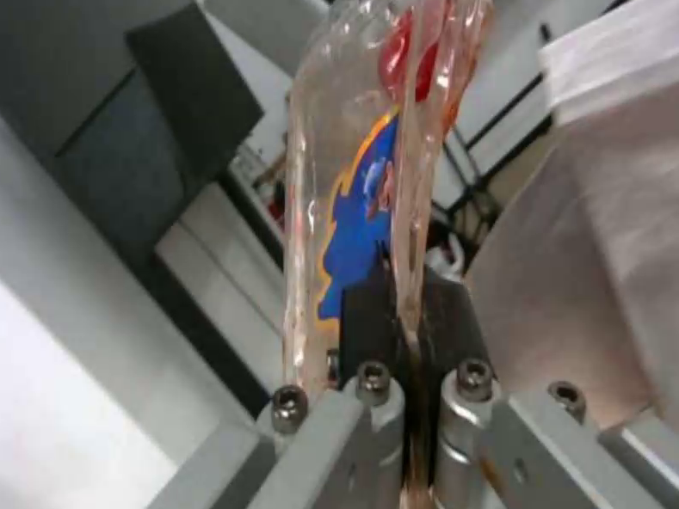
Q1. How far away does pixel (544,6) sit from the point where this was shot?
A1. It's about 260.0 centimetres away.

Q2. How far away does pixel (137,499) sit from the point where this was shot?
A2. It's about 77.4 centimetres away.

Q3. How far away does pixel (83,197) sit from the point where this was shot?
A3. It's about 67.2 centimetres away.

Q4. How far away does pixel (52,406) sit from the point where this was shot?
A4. It's about 70.6 centimetres away.

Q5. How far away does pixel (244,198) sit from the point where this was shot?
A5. It's about 131.6 centimetres away.

